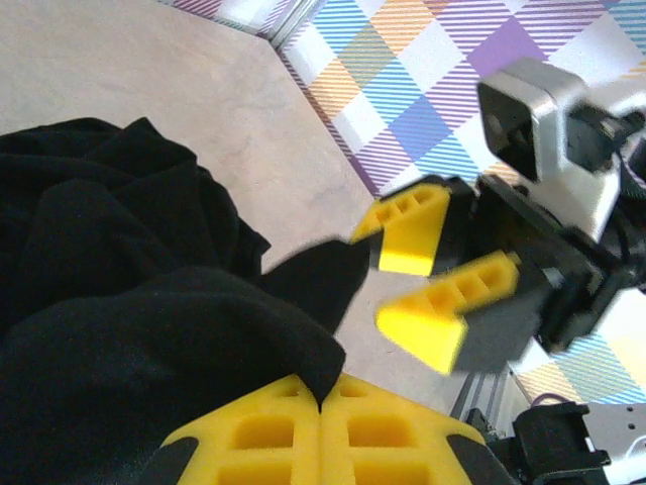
**Question:** What is the depth value of the spot at pixel x=391, y=334, in centimeters?
**Answer:** 17.7 cm

**Question:** How much farther from the camera is the spot at pixel x=138, y=49 than the spot at pixel x=308, y=423, in centimeters?
**Answer:** 40.8 cm

**Question:** depth of the spot at pixel x=262, y=105
Answer in centimeters.
**Answer:** 61.9 cm

**Question:** How far is the spot at pixel x=366, y=199 from me, looking through this camera, in centimeters?
**Answer:** 70.1 cm

**Question:** From the camera's point of view, is the spot at pixel x=352, y=205 more than 40 cm away? Return a boolean.
**Answer:** true

**Question:** How much is the distance from the spot at pixel x=391, y=334 to the spot at pixel x=138, y=49, in centimeters?
**Answer:** 47.6 cm

**Question:** Find the depth of the spot at pixel x=272, y=104. Answer in centimeters.
**Answer:** 64.1 cm

